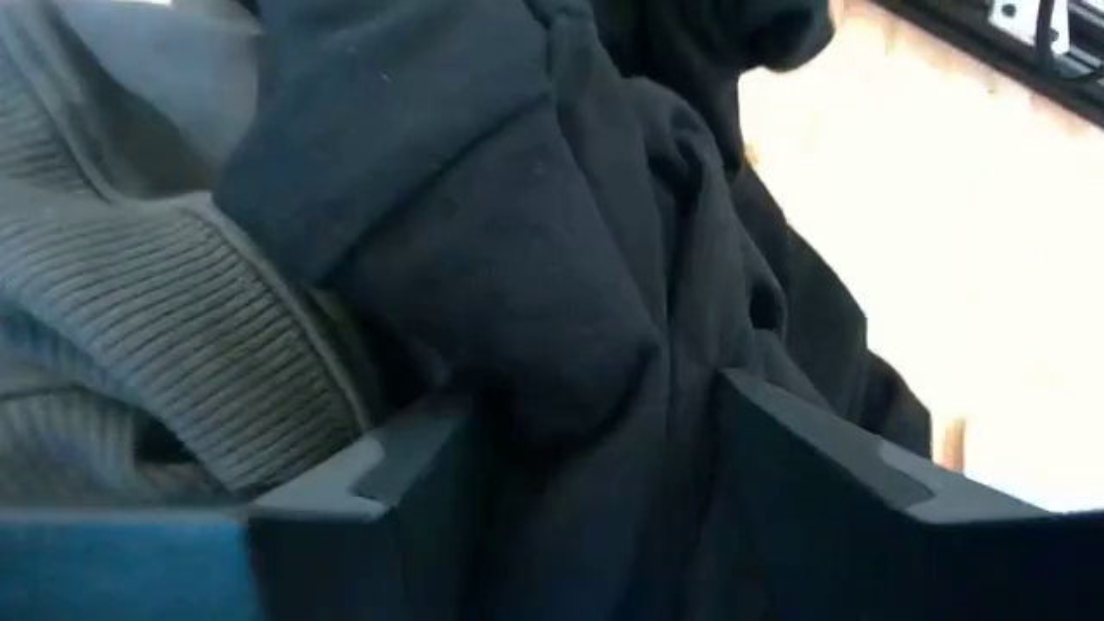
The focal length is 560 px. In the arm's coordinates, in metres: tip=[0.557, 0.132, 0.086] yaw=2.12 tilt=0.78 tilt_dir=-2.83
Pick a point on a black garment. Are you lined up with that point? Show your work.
Black garment: at (485, 178)
Spot straight below the gripper: (606, 407)
Error right in the picture ≈ -0.029 m
Error up in the picture ≈ 0.028 m
Picture right, in the arm's axes = (cos(yaw), sin(yaw)) = (cos(2.12), sin(2.12)) = (-0.522, 0.853)
Picture up, in the arm's axes = (-sin(yaw), cos(yaw)) = (-0.853, -0.522)
Move = error right × picture right + error up × picture up = -0.029 × (-0.522, 0.853) + 0.028 × (-0.853, -0.522) = (-0.009, -0.039) m
New position = tip + move = (0.557, 0.132) + (-0.009, -0.039) = (0.548, 0.093) m
Distance to move = √((-0.009)² + (-0.039)²) = 0.040 m
Lined up (within 0.02 m)? 0.040 ≥ 0.02, so no
